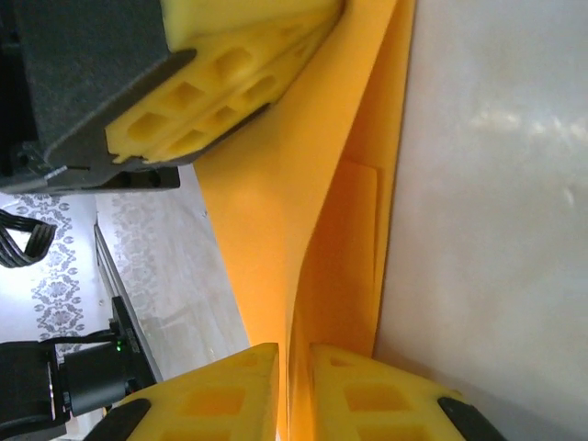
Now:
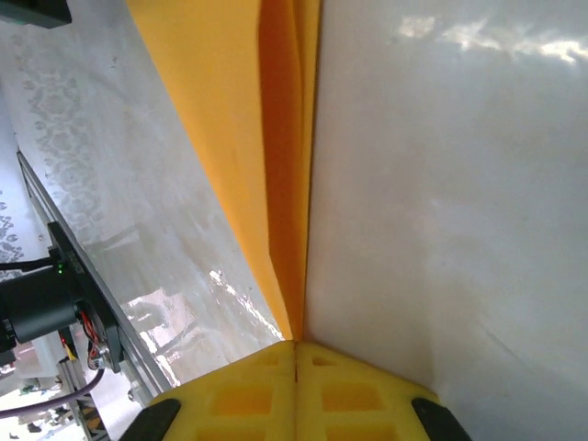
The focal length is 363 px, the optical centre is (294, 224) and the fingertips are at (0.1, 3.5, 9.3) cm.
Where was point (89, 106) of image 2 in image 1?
[158, 218]
